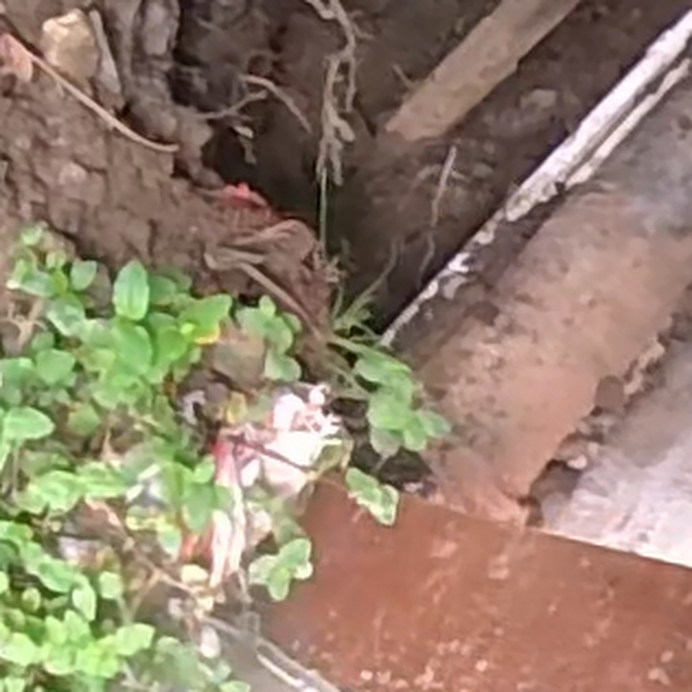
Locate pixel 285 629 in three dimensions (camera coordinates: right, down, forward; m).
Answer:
(-0.054, 0.248, 1.137)

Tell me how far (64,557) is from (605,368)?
731 mm

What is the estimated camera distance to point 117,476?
0.875 m

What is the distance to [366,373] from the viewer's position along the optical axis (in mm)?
1056

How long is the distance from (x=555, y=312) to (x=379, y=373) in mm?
427

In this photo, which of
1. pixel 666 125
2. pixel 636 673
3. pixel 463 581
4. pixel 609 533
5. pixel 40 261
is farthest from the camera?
pixel 666 125

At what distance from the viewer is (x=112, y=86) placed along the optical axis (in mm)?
994

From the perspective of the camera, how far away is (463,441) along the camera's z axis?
1.375m

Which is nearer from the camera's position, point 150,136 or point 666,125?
point 150,136

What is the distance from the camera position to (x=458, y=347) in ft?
4.706

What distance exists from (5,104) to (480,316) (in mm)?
668

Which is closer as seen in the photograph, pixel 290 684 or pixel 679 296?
pixel 290 684

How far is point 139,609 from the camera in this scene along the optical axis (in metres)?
0.991

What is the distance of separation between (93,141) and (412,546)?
1.418 ft

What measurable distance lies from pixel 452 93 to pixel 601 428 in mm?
432

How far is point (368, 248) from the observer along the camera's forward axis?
5.578 feet

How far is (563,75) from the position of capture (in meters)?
1.804

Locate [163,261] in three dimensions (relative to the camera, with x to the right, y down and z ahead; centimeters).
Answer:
(-14.8, -6.8, 101.9)

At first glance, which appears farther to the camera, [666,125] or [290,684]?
[666,125]

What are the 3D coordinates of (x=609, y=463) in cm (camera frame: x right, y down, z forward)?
(28.8, 12.7, 143.5)

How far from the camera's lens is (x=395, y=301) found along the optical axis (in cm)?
164.3

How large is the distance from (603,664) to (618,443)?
67.8cm

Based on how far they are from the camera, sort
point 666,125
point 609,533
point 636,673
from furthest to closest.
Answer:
point 666,125
point 609,533
point 636,673
